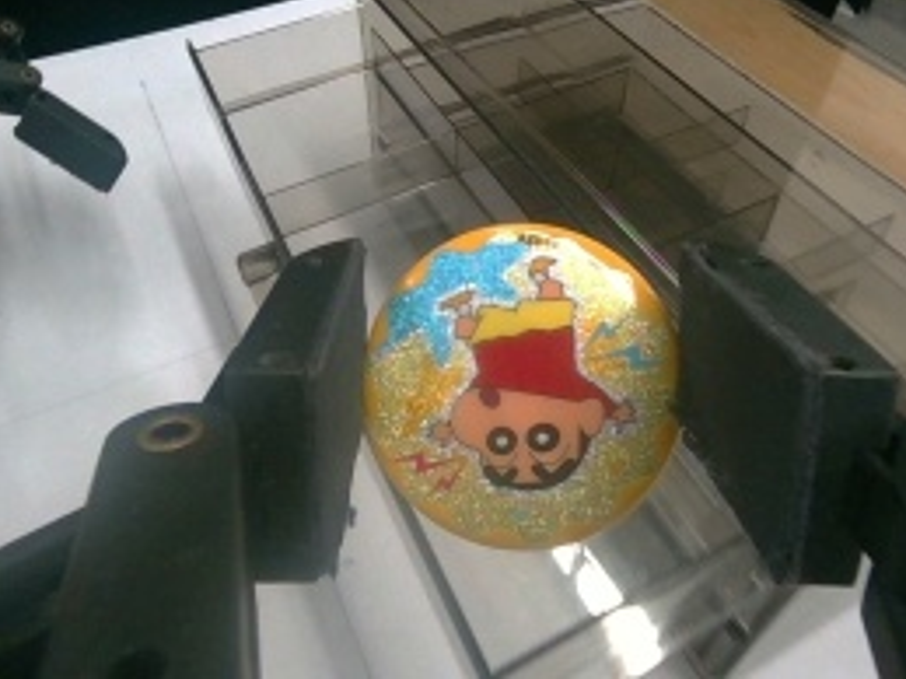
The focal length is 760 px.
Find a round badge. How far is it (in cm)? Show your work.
Position in the image: (522, 428)
Edge pixels: (521, 225), (521, 547)
Apparent span = 547 - 225 = 322 px
Actual span ≈ 3.7 cm
Distance = focal length × actual span / apparent span = 760 × 3.7 / 322 = 8.7 cm
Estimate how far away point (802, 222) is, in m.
0.207
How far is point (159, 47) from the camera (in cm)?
44.0
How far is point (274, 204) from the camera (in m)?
0.215
